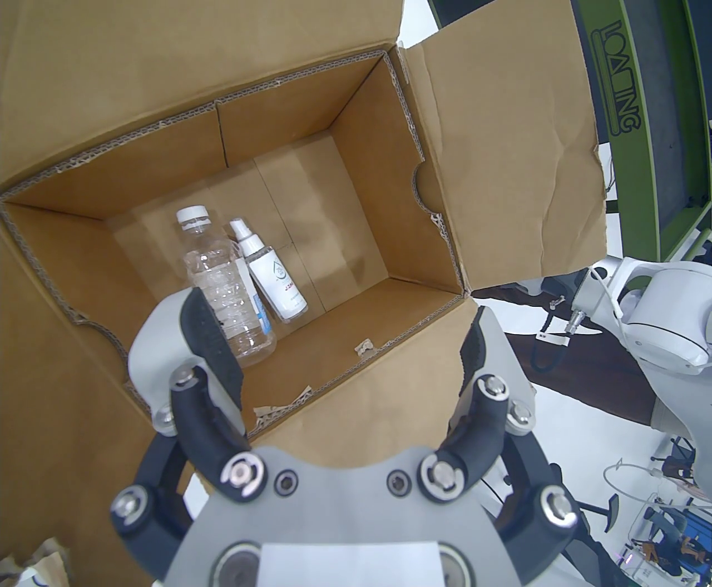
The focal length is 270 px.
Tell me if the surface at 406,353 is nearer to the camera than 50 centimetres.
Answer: Yes
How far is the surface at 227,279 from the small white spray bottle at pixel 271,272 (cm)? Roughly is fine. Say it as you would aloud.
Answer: Five centimetres
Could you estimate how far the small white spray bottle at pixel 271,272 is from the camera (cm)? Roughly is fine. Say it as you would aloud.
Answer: Thirty-two centimetres
